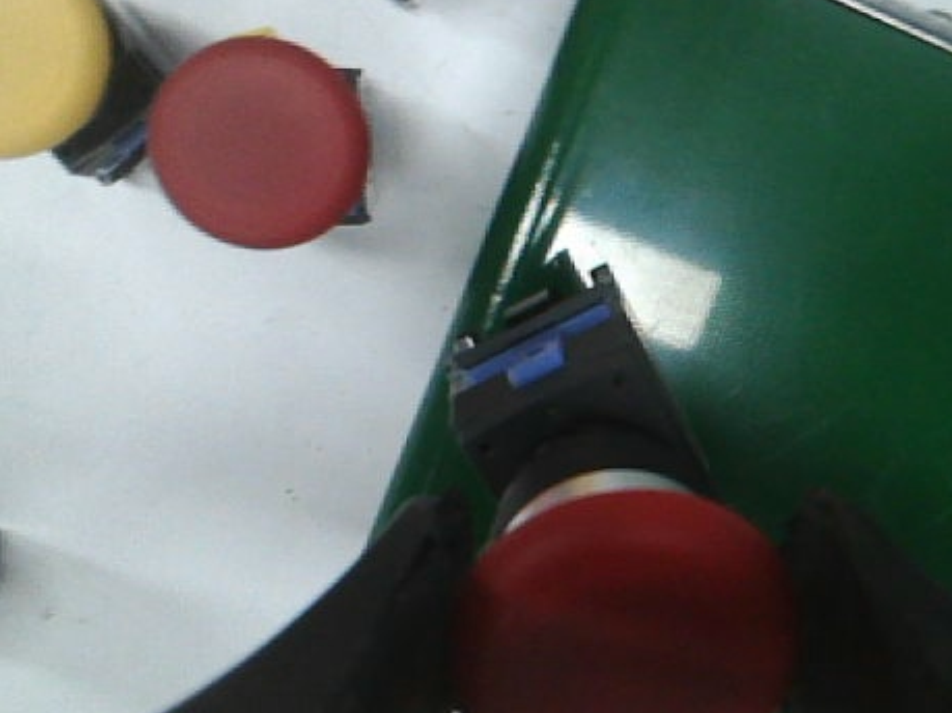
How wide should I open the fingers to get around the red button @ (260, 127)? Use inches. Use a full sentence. The breadth of the red button @ (260, 127) is about 1.5 inches.
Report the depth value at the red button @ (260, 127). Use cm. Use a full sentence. The red button @ (260, 127) lies at roughly 18.4 centimetres from the camera.
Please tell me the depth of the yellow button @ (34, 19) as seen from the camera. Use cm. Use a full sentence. In this image, the depth of the yellow button @ (34, 19) is roughly 17.7 centimetres.
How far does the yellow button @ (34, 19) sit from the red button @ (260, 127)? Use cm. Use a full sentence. The real-world distance between the red button @ (260, 127) and the yellow button @ (34, 19) is approximately 4.1 centimetres.
